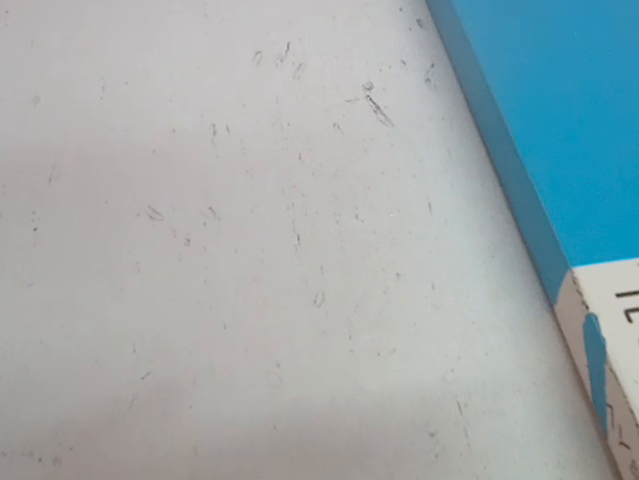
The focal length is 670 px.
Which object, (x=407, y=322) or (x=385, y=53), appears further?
(x=385, y=53)

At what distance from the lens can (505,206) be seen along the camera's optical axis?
216 mm

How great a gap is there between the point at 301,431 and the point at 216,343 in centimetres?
3.3

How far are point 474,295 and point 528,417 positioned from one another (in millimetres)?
36

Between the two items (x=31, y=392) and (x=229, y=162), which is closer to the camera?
(x=31, y=392)

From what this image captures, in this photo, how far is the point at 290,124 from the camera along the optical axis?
0.24m

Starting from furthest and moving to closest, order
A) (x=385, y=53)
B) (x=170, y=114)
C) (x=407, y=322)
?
(x=385, y=53) > (x=170, y=114) > (x=407, y=322)

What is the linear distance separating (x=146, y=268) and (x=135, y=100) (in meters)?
0.07

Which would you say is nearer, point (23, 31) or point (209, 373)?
point (209, 373)

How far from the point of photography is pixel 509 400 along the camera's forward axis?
17.9 cm

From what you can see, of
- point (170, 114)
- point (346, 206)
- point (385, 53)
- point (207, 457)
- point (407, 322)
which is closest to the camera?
point (207, 457)

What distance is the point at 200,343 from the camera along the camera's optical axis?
0.19 metres

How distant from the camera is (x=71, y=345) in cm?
18.8

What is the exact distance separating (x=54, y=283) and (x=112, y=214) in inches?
1.03

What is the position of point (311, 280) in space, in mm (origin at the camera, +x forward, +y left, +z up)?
(199, 2, -10)

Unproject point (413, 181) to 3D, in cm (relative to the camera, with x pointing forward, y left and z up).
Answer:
(22.2, -3.2, 1.9)

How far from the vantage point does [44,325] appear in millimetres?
191

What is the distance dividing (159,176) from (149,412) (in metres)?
0.08

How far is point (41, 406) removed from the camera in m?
0.18

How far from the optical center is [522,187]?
0.20 metres

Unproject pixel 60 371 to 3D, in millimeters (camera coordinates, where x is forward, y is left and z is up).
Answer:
(184, 67, -32)

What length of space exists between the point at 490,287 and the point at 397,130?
0.217 feet

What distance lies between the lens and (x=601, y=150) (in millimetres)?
202
